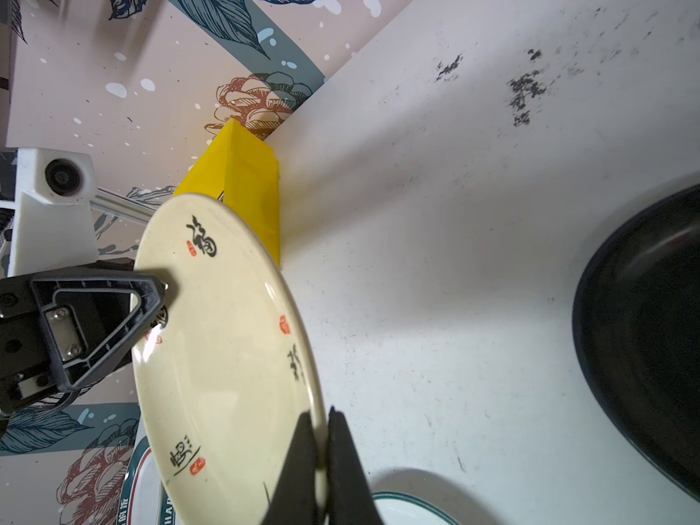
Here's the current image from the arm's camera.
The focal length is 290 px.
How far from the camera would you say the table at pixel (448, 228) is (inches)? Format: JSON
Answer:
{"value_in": 10.6}
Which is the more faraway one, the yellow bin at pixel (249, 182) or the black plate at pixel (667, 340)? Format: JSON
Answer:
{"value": "yellow bin"}
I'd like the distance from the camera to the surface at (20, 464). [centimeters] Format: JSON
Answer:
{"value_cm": 52.2}
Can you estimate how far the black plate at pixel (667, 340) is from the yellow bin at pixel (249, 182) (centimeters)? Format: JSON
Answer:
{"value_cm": 43.2}
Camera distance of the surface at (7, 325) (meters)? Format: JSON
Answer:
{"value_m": 0.141}
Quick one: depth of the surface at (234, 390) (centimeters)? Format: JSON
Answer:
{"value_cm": 12.9}
